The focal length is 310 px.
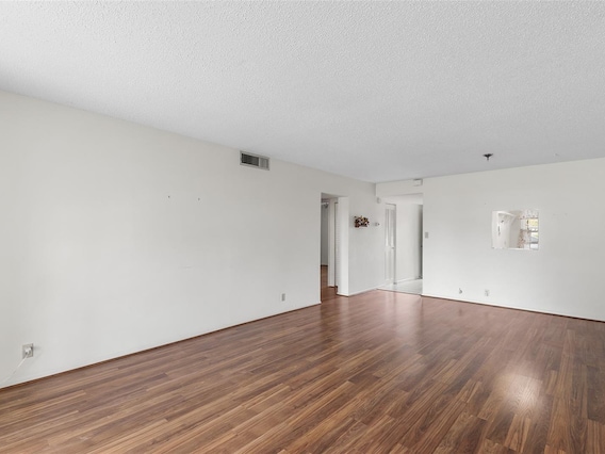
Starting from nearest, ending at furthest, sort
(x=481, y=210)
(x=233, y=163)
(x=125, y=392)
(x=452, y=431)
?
(x=452, y=431) → (x=125, y=392) → (x=233, y=163) → (x=481, y=210)

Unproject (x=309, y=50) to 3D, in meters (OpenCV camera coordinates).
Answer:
(0.05, -1.19, 2.09)

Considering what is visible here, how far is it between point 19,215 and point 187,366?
6.96 feet

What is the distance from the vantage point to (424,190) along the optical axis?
681cm

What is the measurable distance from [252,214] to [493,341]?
3.75 m

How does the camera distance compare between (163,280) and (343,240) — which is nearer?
(163,280)

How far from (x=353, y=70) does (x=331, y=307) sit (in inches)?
174

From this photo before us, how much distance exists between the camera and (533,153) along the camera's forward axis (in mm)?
4658

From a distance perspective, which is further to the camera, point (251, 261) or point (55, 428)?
point (251, 261)

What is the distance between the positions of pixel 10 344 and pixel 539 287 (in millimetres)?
7234

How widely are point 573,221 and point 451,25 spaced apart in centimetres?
500

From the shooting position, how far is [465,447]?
1.98 m

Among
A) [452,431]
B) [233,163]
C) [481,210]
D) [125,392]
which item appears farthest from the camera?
[481,210]

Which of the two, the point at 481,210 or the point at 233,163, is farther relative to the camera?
the point at 481,210

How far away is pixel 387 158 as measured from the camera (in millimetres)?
5044

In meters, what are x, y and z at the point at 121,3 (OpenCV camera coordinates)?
(-0.98, -1.21, 1.69)

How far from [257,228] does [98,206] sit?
2.20 metres

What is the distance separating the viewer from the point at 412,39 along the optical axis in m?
1.95

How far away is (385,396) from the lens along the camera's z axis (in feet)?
8.51

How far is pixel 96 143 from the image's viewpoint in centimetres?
331

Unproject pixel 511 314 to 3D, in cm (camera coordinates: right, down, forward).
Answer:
(357, 150, 523)

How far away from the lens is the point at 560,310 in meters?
5.16

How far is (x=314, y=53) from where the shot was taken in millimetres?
2130
